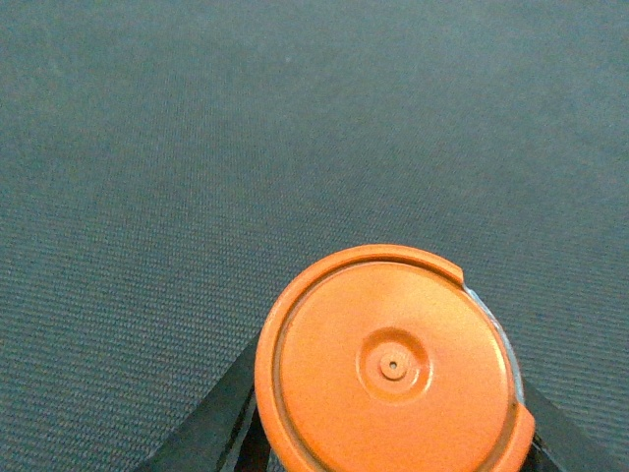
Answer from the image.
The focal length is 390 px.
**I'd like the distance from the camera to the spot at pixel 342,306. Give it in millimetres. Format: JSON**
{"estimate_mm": 71}

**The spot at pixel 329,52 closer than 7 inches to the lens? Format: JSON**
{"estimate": false}

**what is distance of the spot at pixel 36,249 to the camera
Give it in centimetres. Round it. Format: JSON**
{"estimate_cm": 18}

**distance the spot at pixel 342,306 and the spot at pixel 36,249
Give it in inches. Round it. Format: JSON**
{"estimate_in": 7}

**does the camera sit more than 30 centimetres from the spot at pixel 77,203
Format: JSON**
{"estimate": false}

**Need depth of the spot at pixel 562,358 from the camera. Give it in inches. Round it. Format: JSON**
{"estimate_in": 6}

